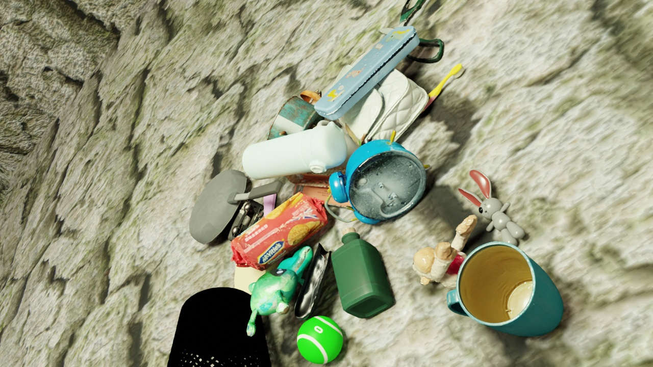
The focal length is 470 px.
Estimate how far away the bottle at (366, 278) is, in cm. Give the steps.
Edge pixels: (347, 229), (373, 316)
Real size parallel to the image plane ≈ 13.2 cm
Size in pixels = √((373 - 347)² + (316 - 229)²) = 91 px
Distance = focal length · real size / size in pixels = 470 · 13.2 / 91 = 68.2 cm
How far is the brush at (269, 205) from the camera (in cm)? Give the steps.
Edge pixels: (276, 194), (239, 289)
Real size parallel to the image plane ≈ 19.0 cm
Size in pixels = √((276 - 239)² + (289 - 194)²) = 102 px
Distance = focal length · real size / size in pixels = 470 · 19.0 / 102 = 87.5 cm
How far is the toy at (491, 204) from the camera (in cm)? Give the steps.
Edge pixels: (469, 174), (518, 244)
Real size parallel to the image plane ≈ 10.8 cm
Size in pixels = √((518 - 469)² + (244 - 174)²) = 85 px
Distance = focal length · real size / size in pixels = 470 · 10.8 / 85 = 59.7 cm
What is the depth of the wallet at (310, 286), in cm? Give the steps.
Edge pixels: (323, 247), (298, 319)
Real size parallel to the image plane ≈ 11.6 cm
Size in pixels = √((323 - 298)² + (319 - 247)²) = 76 px
Distance = focal length · real size / size in pixels = 470 · 11.6 / 76 = 71.7 cm
